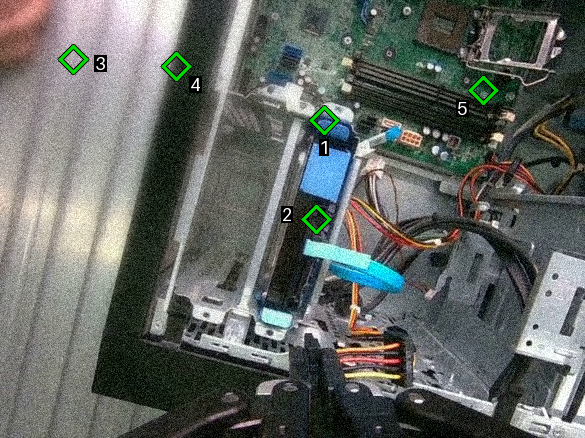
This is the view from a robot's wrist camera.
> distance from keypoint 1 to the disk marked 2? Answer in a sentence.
My estimate is 5.4 cm.
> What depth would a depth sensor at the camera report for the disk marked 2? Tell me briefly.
Somewhere near 20.0 cm.
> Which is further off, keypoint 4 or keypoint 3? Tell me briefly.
Keypoint 3, I'd say.
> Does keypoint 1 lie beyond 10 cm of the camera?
Yes.
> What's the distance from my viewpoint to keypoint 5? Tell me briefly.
Around 33.1 cm.
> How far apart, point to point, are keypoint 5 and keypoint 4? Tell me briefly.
Roughly 28.7 cm in a straight line.
